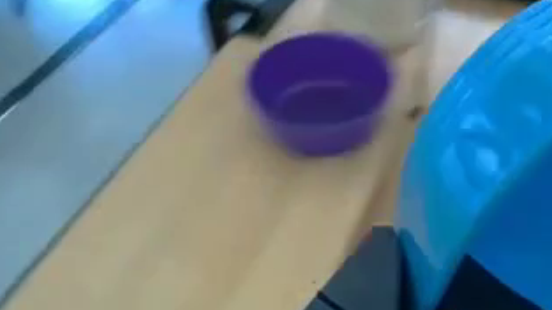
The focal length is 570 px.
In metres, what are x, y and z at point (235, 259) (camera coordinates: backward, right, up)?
(-0.415, -0.028, -0.075)

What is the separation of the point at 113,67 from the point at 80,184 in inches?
21.82

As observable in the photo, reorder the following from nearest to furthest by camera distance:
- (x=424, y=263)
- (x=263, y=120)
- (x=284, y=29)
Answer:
(x=424, y=263), (x=263, y=120), (x=284, y=29)

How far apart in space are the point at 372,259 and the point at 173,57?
2.125 metres

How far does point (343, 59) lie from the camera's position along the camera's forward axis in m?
0.521

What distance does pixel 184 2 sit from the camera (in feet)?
7.878

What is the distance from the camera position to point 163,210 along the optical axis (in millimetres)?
454

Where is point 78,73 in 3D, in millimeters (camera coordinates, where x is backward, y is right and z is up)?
(-2137, -695, 292)

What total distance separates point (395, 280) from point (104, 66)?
86.11 inches

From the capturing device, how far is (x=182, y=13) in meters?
2.349

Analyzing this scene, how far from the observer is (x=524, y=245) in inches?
5.14

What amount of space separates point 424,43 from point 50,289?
1.400 ft

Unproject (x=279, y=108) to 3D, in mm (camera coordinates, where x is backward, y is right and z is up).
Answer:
(-511, 5, 41)

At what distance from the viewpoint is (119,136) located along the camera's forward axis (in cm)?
188.2

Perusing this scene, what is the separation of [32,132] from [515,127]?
2023 millimetres

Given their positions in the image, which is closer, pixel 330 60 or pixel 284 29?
pixel 330 60

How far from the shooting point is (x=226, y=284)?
40.2cm

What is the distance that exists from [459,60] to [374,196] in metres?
0.243

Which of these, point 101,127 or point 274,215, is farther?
point 101,127

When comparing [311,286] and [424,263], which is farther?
[311,286]

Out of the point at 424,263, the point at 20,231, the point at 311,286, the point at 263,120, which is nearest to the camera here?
the point at 424,263

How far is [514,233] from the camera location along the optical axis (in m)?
0.129

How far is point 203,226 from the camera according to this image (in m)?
0.440
